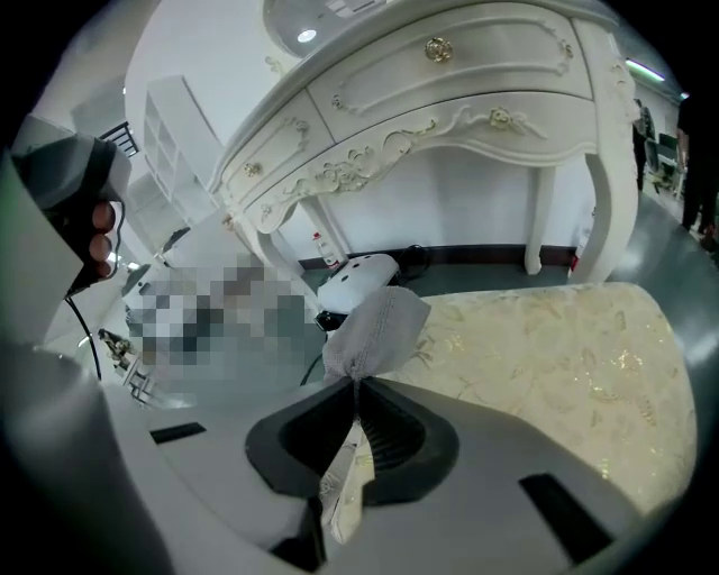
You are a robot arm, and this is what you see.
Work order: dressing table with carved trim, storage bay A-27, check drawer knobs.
Q1. Can you measure the point at 376,332 to the point at 480,230? Use a full sentence.
A1. The point at 480,230 lies at a distance from the point at 376,332 of about 738 millimetres.

Q2. How far away does the point at 408,175 sit from the point where this was shot? Use a full sentence.
A2. The point at 408,175 lies at roughly 585 millimetres from the camera.

Q3. What's the camera's distance to the point at 354,152? Use a full sentence.
A3. From the lens, the point at 354,152 is about 235 millimetres away.

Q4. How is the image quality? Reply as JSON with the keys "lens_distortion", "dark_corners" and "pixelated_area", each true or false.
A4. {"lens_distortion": true, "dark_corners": true, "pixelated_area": true}

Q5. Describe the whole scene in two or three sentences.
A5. A gripper with black-tipped jaws holds a piece of grey fabric above a cream, gold-patterned padded seat. Behind it stands an ornate white dressing table with carved trim and drawers, with a bottle and a white object with dark spots on the floor near it. On the left, a hand grips another grey and black device, and part of the view is pixelated.

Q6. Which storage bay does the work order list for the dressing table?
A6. Bay A-27

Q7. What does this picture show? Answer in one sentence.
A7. It shows a wide-angle view of a gripper pinching grey fabric in front of an ornate white dressing table and a cream upholstered seat.

